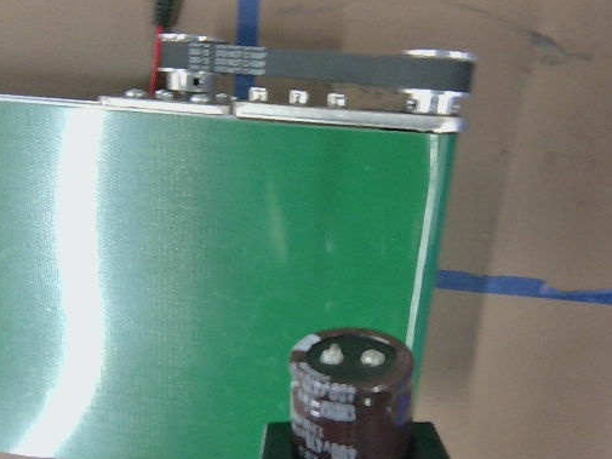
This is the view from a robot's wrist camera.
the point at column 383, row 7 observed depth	9.8 inches
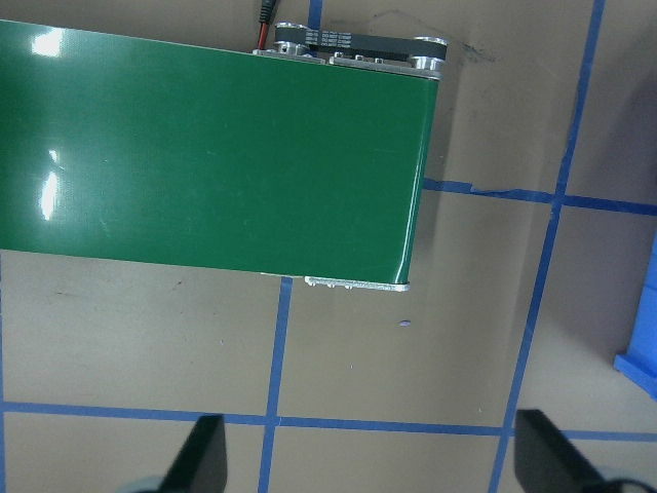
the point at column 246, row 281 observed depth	16.6 inches
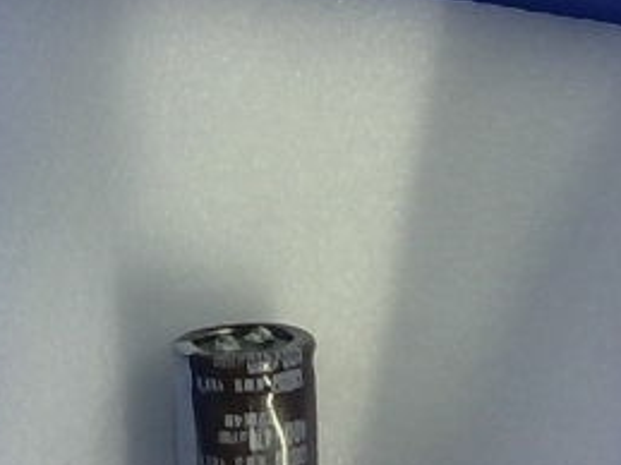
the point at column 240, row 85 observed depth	9.7 inches
